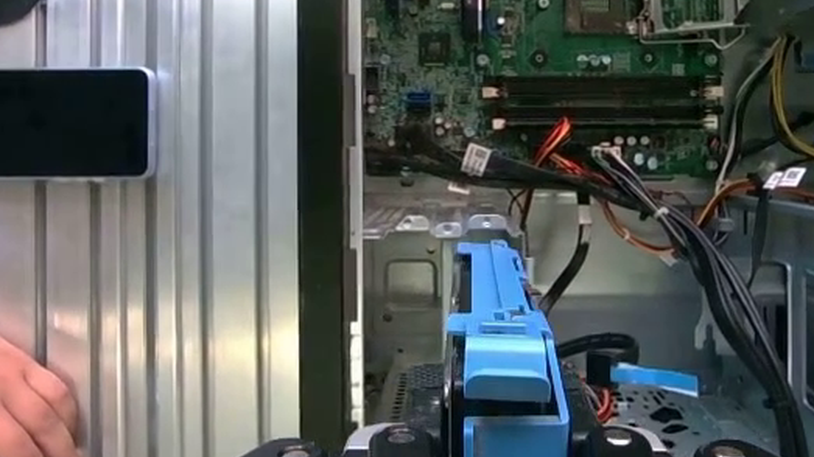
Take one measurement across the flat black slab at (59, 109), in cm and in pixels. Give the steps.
True span ≈ 7.7 cm
Edge pixels: (59, 69), (59, 179)
Span in pixels = 179 − 69 = 110 px
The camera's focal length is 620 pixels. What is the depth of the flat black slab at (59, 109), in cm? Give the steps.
Depth = focal length × true span / span in pixels = 620 × 7.7 / 110 = 43.4 cm
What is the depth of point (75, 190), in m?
0.436
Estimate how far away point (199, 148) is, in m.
0.437
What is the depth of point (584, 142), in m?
0.414
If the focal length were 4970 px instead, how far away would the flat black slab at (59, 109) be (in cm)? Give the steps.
Depth = focal length × true span / span in pixels = 4970 × 7.7 / 110 = 347.9 cm
